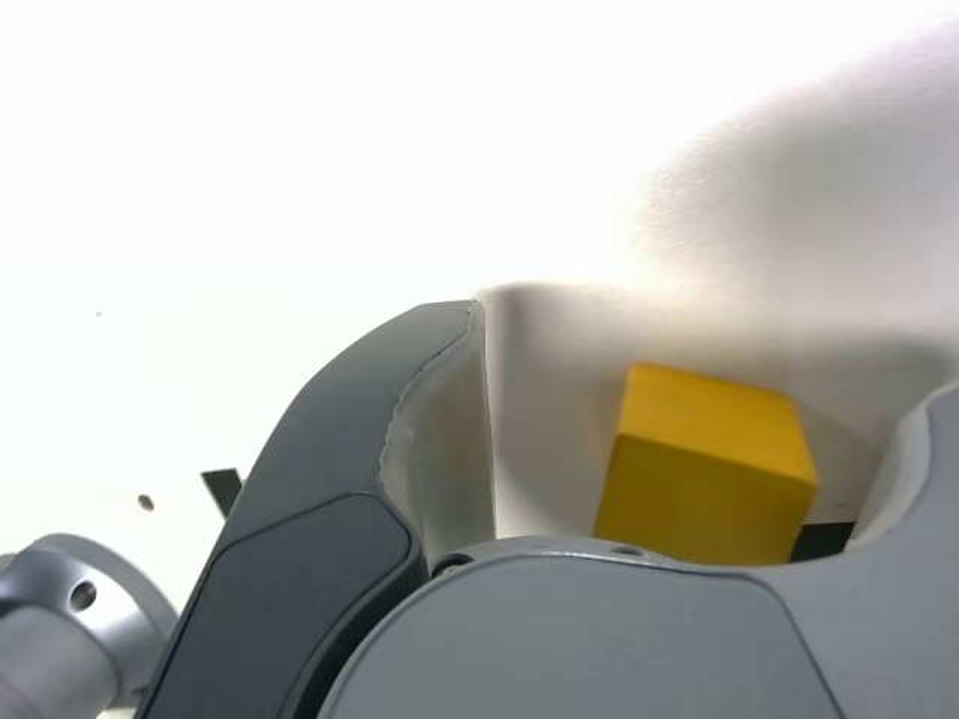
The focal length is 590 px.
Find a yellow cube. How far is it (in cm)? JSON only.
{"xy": [711, 480], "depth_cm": 12.0}
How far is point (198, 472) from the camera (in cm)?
23.3
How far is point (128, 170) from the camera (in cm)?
18.5
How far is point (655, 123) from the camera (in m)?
0.13
